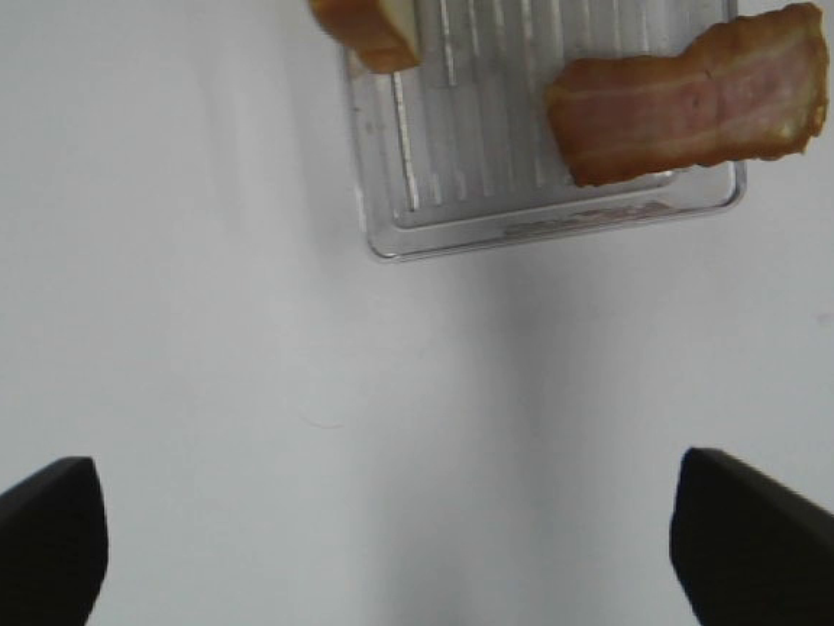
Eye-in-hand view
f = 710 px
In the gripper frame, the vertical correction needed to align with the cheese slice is 7.7 cm up.
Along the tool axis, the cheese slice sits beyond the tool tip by 13.1 cm.
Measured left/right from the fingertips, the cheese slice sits 0.3 cm left.
